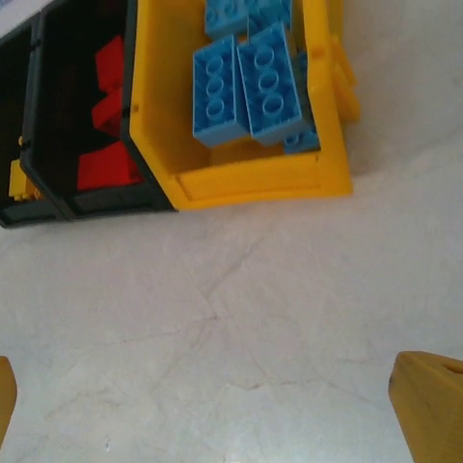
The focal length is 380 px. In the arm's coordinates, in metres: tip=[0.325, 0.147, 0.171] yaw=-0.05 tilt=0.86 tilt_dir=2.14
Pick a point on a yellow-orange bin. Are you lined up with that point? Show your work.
Yellow-orange bin: pixel (198, 177)
Going straight down, the gripper lands at: (353, 335)
Offset right in the picture ≈ -0.075 m
Offset up in the picture ≈ 0.099 m
Picture right, in the arm's axes = (cos(yaw), sin(yaw)) = (cos(-0.05), sin(-0.05)) = (0.999, -0.050)
Picture up, in the arm's axes = (-sin(yaw), cos(yaw)) = (0.050, 0.999)
Move = offset right × picture right + offset up × picture up = -0.075 × (0.999, -0.050) + 0.099 × (0.050, 0.999) = (-0.070, 0.103) m
New position = tip + move = (0.325, 0.147) + (-0.070, 0.103) = (0.255, 0.250) m
Distance to move = √((-0.070)² + 0.103²) = 0.125 m
Lined up (within 0.02 m)? 0.125 ≥ 0.02, so no
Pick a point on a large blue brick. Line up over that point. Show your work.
Large blue brick: pixel (226, 16)
Going straight down, the gripper lands at: (353, 335)
Offset right in the picture ≈ -0.059 m
Offset up in the picture ≈ 0.224 m
Picture right, in the arm's axes = (cos(yaw), sin(yaw)) = (cos(-0.05), sin(-0.05)) = (0.999, -0.050)
Picture up, in the arm's axes = (-sin(yaw), cos(yaw)) = (0.050, 0.999)
Move = offset right × picture right + offset up × picture up = -0.059 × (0.999, -0.050) + 0.224 × (0.050, 0.999) = (-0.048, 0.227) m
New position = tip + move = (0.325, 0.147) + (-0.048, 0.227) = (0.277, 0.374) m
Distance to move = √((-0.048)² + 0.227²) = 0.232 m
Lined up already (within 0.02 m)? 0.232 ≥ 0.02, so no
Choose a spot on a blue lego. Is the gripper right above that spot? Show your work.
Blue lego: pixel (220, 110)
Going straight down, the gripper lands at: (353, 335)
Offset right in the picture ≈ -0.057 m
Offset up in the picture ≈ 0.142 m
Picture right, in the arm's axes = (cos(yaw), sin(yaw)) = (cos(-0.05), sin(-0.05)) = (0.999, -0.050)
Picture up, in the arm's axes = (-sin(yaw), cos(yaw)) = (0.050, 0.999)
Move = offset right × picture right + offset up × picture up = -0.057 × (0.999, -0.050) + 0.142 × (0.050, 0.999) = (-0.050, 0.145) m
New position = tip + move = (0.325, 0.147) + (-0.050, 0.145) = (0.275, 0.292) m
Distance to move = √((-0.050)² + 0.145²) = 0.153 m
Lined up (within 0.02 m)? 0.153 ≥ 0.02, so no
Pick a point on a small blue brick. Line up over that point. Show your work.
Small blue brick: pixel (271, 82)
Going straight down, the gripper lands at: (353, 335)
Offset right in the picture ≈ -0.024 m
Offset up in the picture ≈ 0.151 m
Picture right, in the arm's axes = (cos(yaw), sin(yaw)) = (cos(-0.05), sin(-0.05)) = (0.999, -0.050)
Picture up, in the arm's axes = (-sin(yaw), cos(yaw)) = (0.050, 0.999)
Move = offset right × picture right + offset up × picture up = -0.024 × (0.999, -0.050) + 0.151 × (0.050, 0.999) = (-0.016, 0.152) m
New position = tip + move = (0.325, 0.147) + (-0.016, 0.152) = (0.309, 0.299) m
Distance to move = √((-0.016)² + 0.152²) = 0.153 m
Lined up already (within 0.02 m)? 0.153 ≥ 0.02, so no
